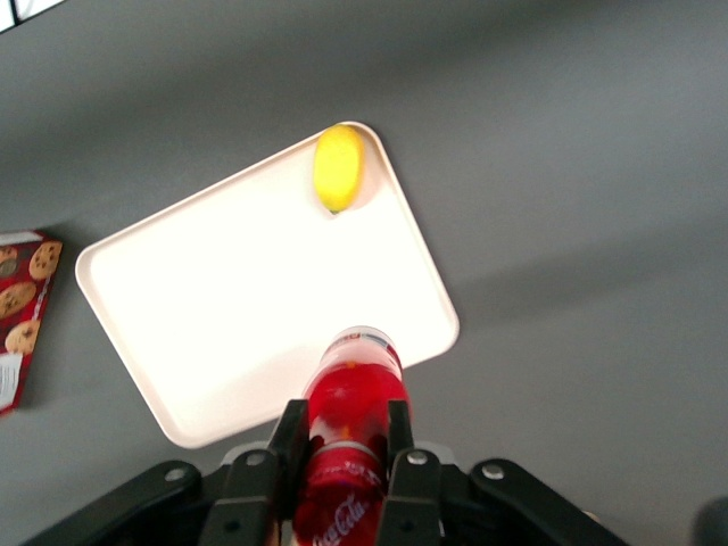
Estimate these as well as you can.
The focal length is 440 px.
Input: The yellow fruit at (x=338, y=168) to pixel (x=195, y=59), how far? Round it. Reply in plain English.
Output: roughly 0.20 m
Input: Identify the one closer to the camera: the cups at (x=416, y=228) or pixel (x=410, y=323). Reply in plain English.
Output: No cups in view, so I can't say.
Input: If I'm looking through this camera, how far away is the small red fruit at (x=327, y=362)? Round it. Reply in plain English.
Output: No small red fruit in view, so I can't say.
